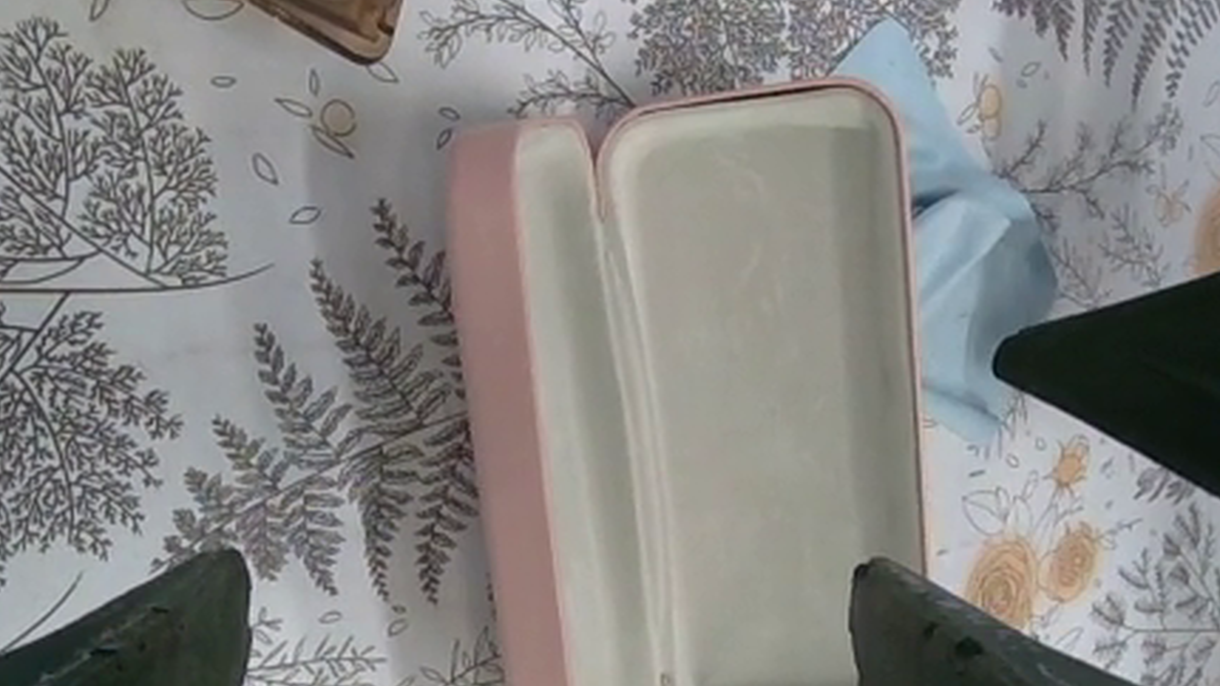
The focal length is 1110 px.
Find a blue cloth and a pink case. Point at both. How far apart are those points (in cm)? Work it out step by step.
Blue cloth: at (980, 253), depth ≈ 32.2 cm
Pink case: at (682, 299), depth ≈ 26.3 cm
Offset across the image ≈ 9.6 cm
Depth offset = 32.2 - 26.3 = 5.9 cm
Distance = √(offset across the image² + depth offset²) = √(9.6² + 5.9²) = 11.3 cm
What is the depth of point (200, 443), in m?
0.226
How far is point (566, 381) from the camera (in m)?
0.248
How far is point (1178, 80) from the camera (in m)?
0.391
